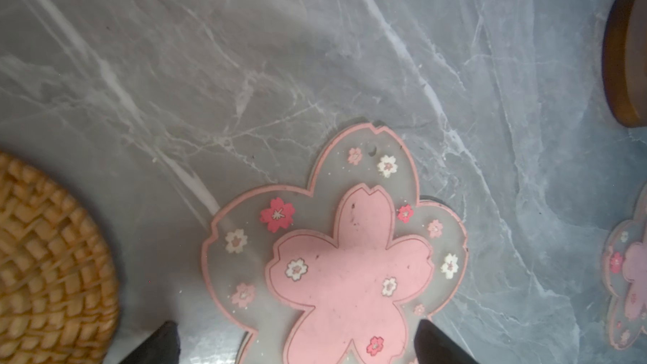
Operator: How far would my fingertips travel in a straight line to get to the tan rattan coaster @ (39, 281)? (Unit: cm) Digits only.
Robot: 9.3
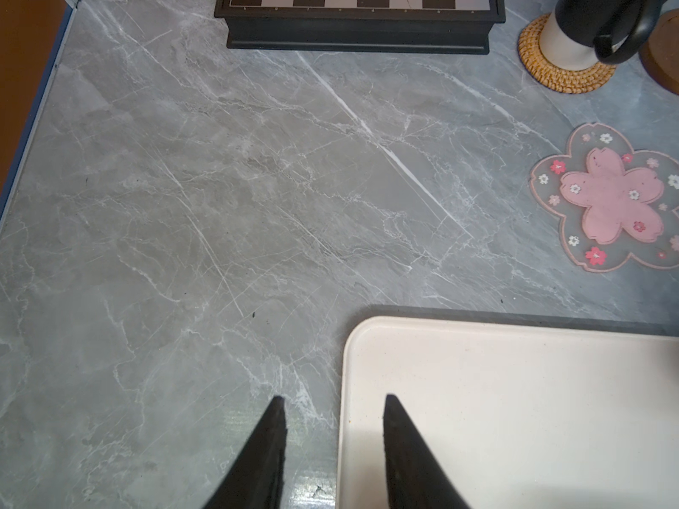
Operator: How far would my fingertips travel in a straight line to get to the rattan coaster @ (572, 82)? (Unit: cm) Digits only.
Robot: 41.5
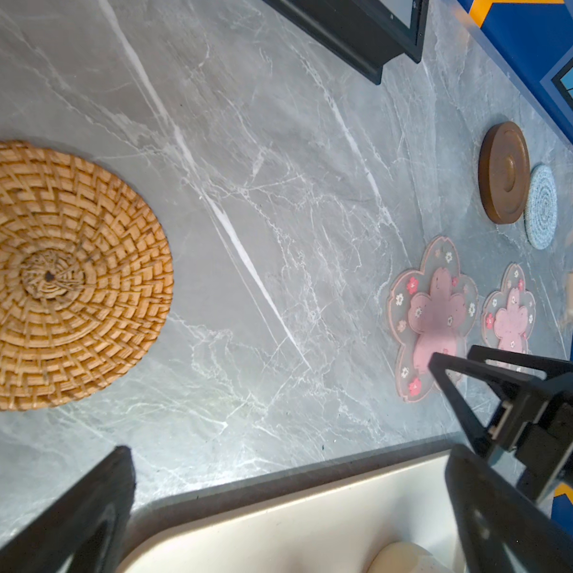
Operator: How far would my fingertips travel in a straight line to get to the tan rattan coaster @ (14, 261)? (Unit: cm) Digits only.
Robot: 13.7
